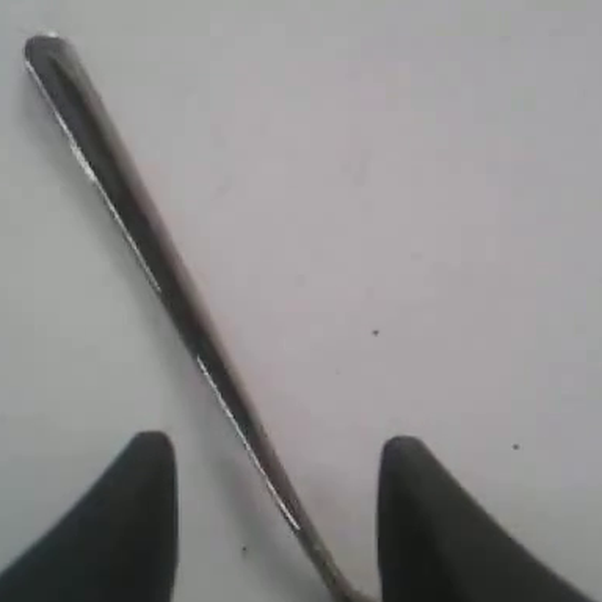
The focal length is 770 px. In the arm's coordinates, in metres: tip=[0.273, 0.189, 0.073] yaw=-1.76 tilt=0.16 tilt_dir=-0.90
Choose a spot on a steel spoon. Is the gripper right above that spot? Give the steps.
Steel spoon: pixel (162, 261)
Spot straight below the gripper: (245, 389)
Error right in the image: about -0.020 m
Error up in the image: about 0.032 m
Image right, in the arm's axes = (cos(yaw), sin(yaw)) = (cos(-1.76), sin(-1.76)) = (-0.188, -0.982)
Image up, in the arm's axes = (-sin(yaw), cos(yaw)) = (0.982, -0.188)
Move = error right * image right + error up * image up = -0.020 * (-0.188, -0.982) + 0.032 * (0.982, -0.188) = (0.035, 0.014) m
New position = tip + move = (0.273, 0.189) + (0.035, 0.014) = (0.308, 0.203) m
Length of the move = sqrt(0.035^2 + 0.014^2) = 0.038 m
Lined up (within 0.02 m)? 0.038 >= 0.02, so no
